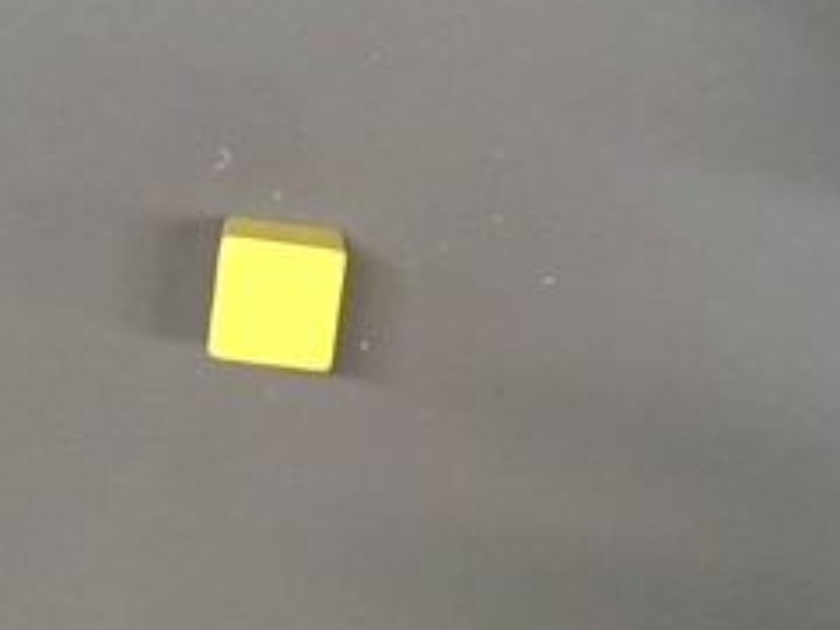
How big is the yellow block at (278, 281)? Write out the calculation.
Physical size ≈ 5.6 cm
Edge pixels: (268, 366), (286, 227)
Size in the image = √((286 - 268)² + (366 - 227)²) = 140 px
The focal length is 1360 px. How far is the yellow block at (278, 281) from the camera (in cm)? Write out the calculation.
Depth = focal length · physical size / size in the image = 1360 · 5.6 / 140 = 54.4 cm
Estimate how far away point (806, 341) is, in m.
0.587
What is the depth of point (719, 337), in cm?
58.7
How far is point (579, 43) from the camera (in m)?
0.570
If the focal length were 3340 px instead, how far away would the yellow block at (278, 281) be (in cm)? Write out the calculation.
Depth = focal length · physical size / size in the image = 3340 · 5.6 / 140 = 133.6 cm
